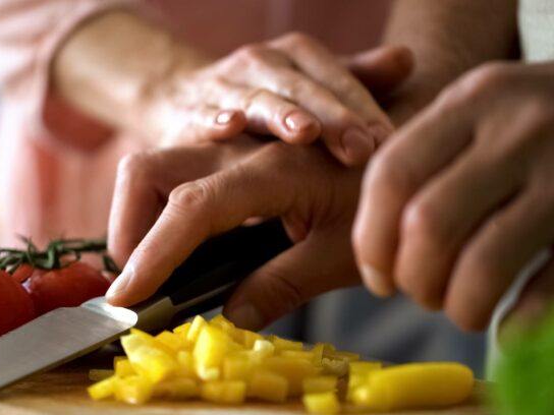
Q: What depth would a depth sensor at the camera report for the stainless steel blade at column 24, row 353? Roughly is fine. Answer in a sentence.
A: The image puts the stainless steel blade at column 24, row 353 at a depth of 76 cm.
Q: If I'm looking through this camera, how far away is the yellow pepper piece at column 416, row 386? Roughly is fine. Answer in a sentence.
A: From where the picture was taken, the yellow pepper piece at column 416, row 386 is about 71 cm away.
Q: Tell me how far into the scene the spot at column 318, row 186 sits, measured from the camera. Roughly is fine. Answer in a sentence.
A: The spot at column 318, row 186 is at a depth of 90 cm.
